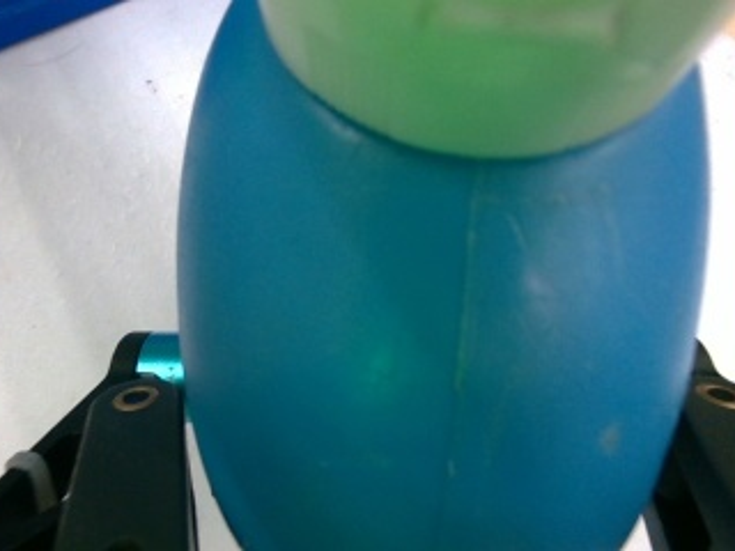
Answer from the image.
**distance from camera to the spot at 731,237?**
23.7 centimetres

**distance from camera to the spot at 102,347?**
20.0 centimetres

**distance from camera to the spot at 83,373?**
19.6 centimetres

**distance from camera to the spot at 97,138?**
24.1 centimetres

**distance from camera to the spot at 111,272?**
21.4 centimetres

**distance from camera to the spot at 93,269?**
21.3 centimetres

